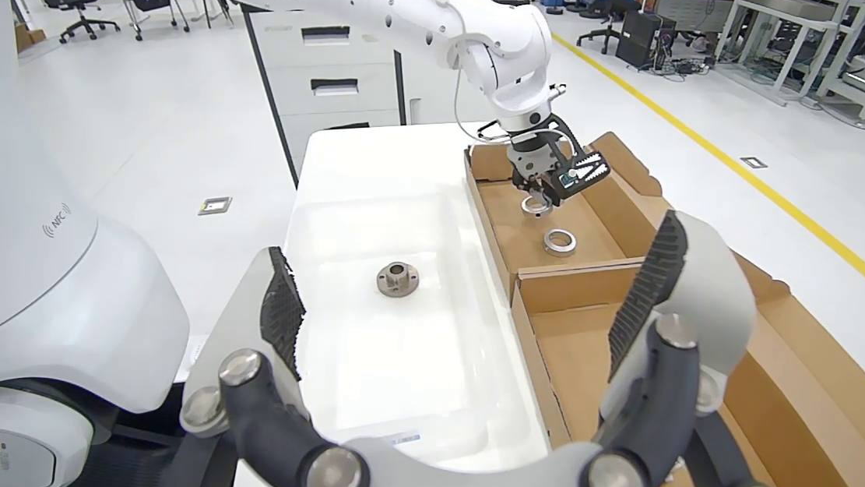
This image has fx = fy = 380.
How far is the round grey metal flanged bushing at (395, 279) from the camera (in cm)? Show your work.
Physical size ≈ 5.4 cm
Edges: (377, 279), (418, 279)
Apparent size = 418 - 377 = 41 px
Distance = focal length × physical size / apparent size = 380 × 5.4 / 41 = 50.0 cm
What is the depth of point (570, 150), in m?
0.508
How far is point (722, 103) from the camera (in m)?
2.997
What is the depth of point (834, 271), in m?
1.543
